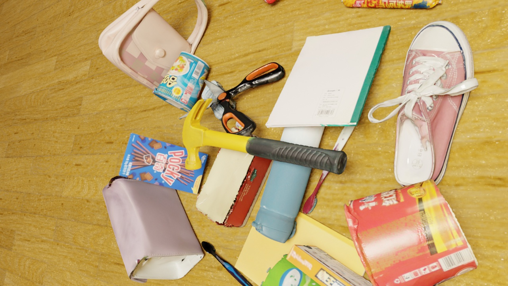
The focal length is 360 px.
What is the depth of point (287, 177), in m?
0.551
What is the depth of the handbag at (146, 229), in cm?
70.7
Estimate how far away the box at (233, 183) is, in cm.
65.5
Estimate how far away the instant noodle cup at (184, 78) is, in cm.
79.1
